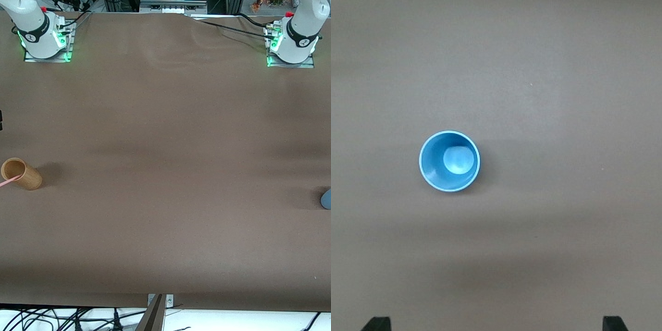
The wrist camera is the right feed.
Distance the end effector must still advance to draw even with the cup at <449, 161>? 15.7 inches
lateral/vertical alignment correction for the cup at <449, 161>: 3.9 inches to the left, 2.8 inches up
